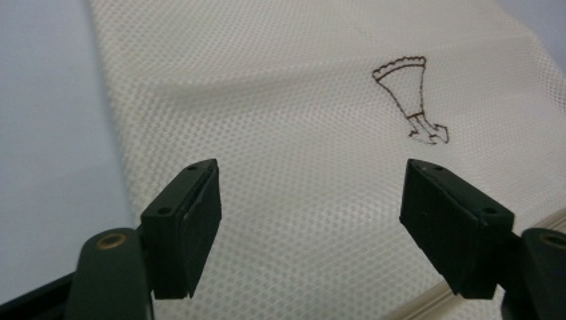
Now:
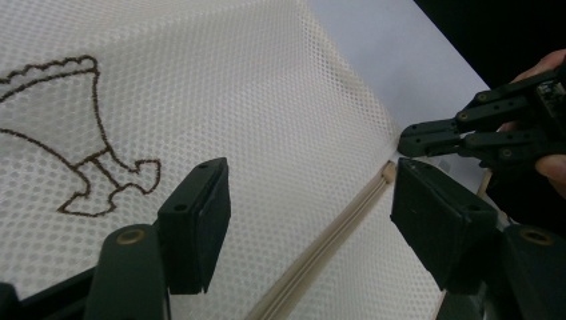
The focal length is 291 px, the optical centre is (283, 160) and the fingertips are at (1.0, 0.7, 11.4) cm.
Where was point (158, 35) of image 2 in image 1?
[452, 51]
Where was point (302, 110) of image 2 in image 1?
[533, 120]
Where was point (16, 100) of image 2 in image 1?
[395, 74]
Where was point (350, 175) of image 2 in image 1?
out of view
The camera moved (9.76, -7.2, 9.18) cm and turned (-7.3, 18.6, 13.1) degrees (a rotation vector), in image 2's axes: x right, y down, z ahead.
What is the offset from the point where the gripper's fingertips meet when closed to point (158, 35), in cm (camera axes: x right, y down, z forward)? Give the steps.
In image 1: (452, 51)
Lens distortion: small
Without the rotation = (452, 51) rotated by (7.3, -18.6, -13.1) degrees = (319, -3)
Disparity in x = 319 - 158 = 161 px
Pixels from centre = 319 - 283 = 36 px
Depth = (focal length * move right - pixels from centre * move ahead) / disparity = (291 * 9.76 - 36 * 9.18) / 161 = (2840.16 - 330.48) / 161 = 2509.68 / 161 = 15.6 cm
Right of the camera = (x - centre x) * depth / focal length = (158 - 283) * 15.6 / 291 = -6.7 cm
Down from the camera = (y - centre y) * depth / focal length = (35 - 160) * 15.6 / 291 = -6.7 cm
From the fingertips = (right, down, depth) - fingertips = (-6.7, -6.7, 15.6) - (1.0, 0.7, 11.4) = (-7.7, -7.4, 4.2) cm
Between the fingers? no
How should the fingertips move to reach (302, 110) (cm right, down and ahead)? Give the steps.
In image 1: (533, 120)
Lens distortion: small
Without the rotation = (533, 120) rotated by (7.3, -18.6, -13.1) degrees = (391, 54)
Disparity in x = 391 - 302 = 89 px
Pixels from centre = 391 - 283 = 108 px
Depth = (focal length * move right - pixels from centre * move ahead) / disparity = (291 * 9.76 - 108 * 9.18) / 89 = (2840.16 - 991.44) / 89 = 1848.72 / 89 = 20.8 cm
Right of the camera = (x - centre x) * depth / focal length = (302 - 283) * 20.8 / 291 = 1.4 cm
Down from the camera = (y - centre y) * depth / focal length = (110 - 160) * 20.8 / 291 = -3.6 cm
From the fingertips = (right, down, depth) - fingertips = (1.4, -3.6, 20.8) - (1.0, 0.7, 11.4) = (0.4, -4.3, 9.4) cm
Between the fingers? no
